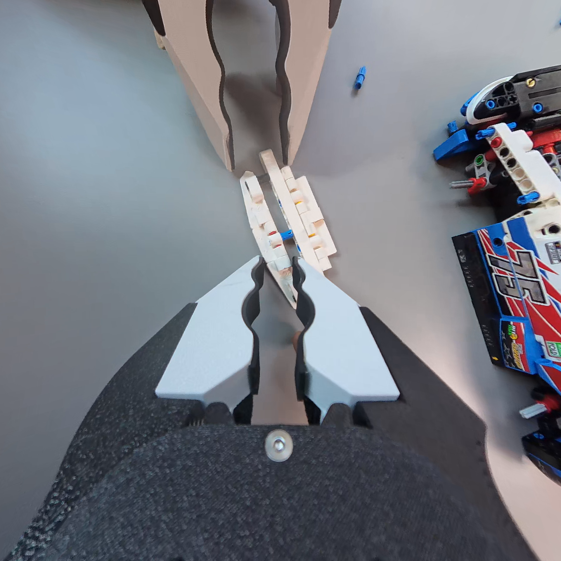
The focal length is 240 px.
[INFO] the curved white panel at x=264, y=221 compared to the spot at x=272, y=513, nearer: The spot at x=272, y=513
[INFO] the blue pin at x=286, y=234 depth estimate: 0.154 m
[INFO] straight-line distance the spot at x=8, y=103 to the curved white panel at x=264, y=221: 0.169 m
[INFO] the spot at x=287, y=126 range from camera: 0.132 m
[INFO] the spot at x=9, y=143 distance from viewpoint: 0.141 m
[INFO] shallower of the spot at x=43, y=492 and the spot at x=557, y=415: The spot at x=43, y=492
